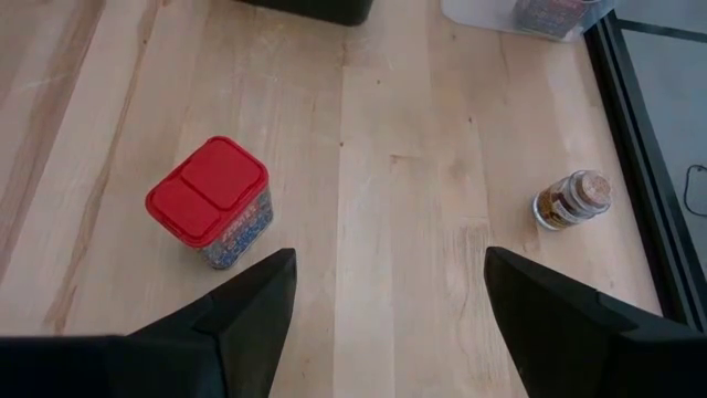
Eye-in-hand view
### hey, in this photo is the jar at (576, 199) on the left or right side of the lid at (194, 202)?
Right

### After a forward step of 200 mm, would the gripper's fingertips sit beyond the lid at (194, 202)? True or false?
True

### Determine whether a 410 mm forward translation of the gripper moves the fingertips beyond the point level with the jar at (576, 199). True or false?
True

